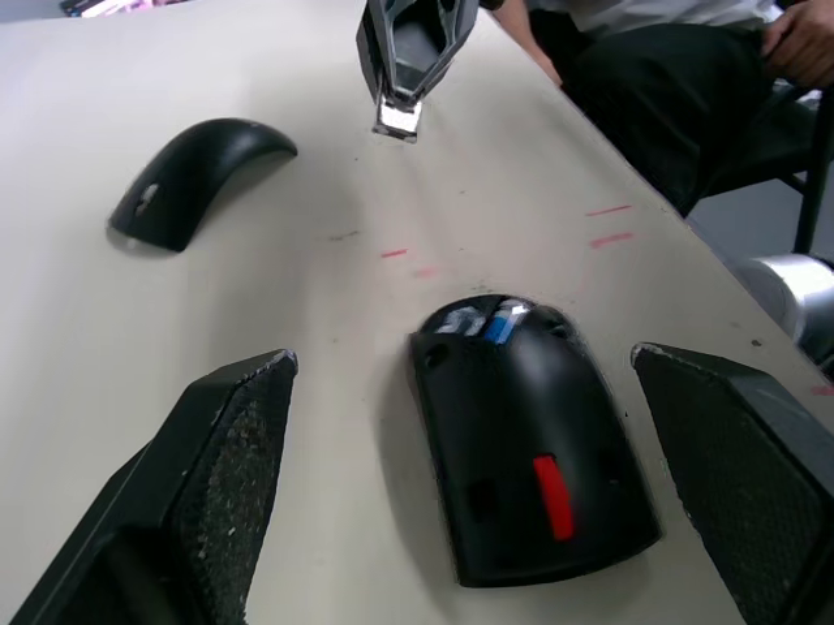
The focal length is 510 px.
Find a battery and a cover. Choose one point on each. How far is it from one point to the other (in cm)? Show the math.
Battery: at (499, 323), depth ≈ 17.6 cm
Cover: at (196, 177), depth ≈ 26.2 cm
Gap in the image plane ≈ 16.0 cm
Depth gap = 26.2 - 17.6 = 8.6 cm
Total distance = √(gap in the image plane² + depth gap²) = √(16.0² + 8.6²) = 18.2 cm
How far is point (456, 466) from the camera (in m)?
0.146
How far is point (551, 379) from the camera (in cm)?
15.7
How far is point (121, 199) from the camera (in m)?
0.284
